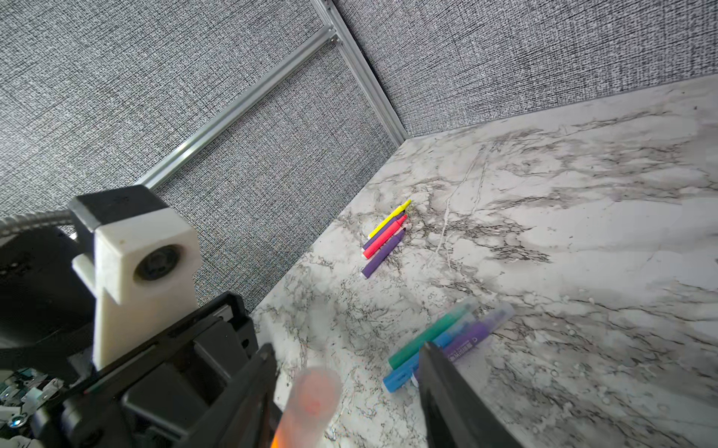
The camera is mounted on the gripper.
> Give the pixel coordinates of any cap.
x=312, y=396
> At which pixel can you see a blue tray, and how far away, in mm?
This photo doesn't show any blue tray.
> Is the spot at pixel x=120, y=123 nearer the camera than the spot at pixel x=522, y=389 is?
No.
